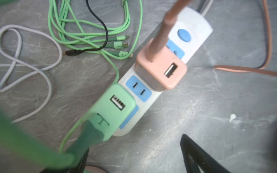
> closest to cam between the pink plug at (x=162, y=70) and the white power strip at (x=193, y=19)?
the pink plug
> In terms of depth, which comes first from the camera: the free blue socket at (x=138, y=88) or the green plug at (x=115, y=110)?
the green plug
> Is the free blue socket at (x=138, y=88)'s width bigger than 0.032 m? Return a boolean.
false
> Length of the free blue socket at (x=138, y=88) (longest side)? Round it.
0.03 m
